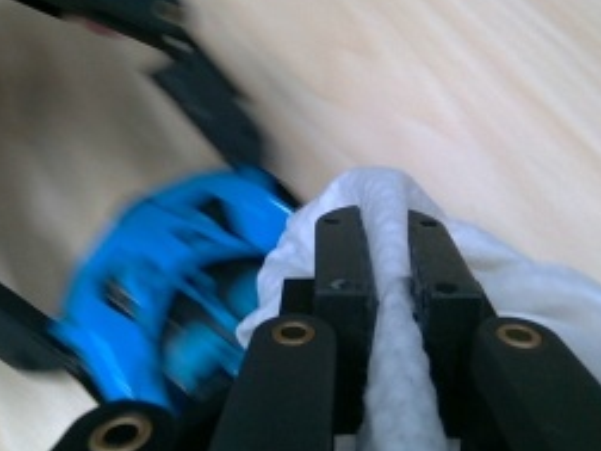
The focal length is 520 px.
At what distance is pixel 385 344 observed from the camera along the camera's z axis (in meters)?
0.077

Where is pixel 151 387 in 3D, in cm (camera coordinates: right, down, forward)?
(-3.1, 3.3, 10.9)

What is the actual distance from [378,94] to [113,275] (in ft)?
0.327

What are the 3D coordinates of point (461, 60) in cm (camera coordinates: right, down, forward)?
(5.5, -5.6, 17.2)

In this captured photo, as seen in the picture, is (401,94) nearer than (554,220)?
No

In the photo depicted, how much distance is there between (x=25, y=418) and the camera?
140 millimetres

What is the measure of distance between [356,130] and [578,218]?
0.071 m

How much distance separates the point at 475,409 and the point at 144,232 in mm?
92

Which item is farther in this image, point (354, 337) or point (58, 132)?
point (58, 132)

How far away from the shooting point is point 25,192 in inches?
6.65

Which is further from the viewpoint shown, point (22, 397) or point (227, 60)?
point (227, 60)

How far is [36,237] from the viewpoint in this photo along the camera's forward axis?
16.2cm

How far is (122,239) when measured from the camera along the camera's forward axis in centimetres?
13.2

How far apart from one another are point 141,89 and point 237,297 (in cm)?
10.6

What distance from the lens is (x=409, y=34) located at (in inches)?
7.04

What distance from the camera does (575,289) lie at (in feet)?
0.322

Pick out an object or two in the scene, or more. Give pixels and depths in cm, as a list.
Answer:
- car (180, 285): 12.5 cm
- white wipe (537, 294): 9.8 cm

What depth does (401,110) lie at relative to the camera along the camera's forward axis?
0.167m
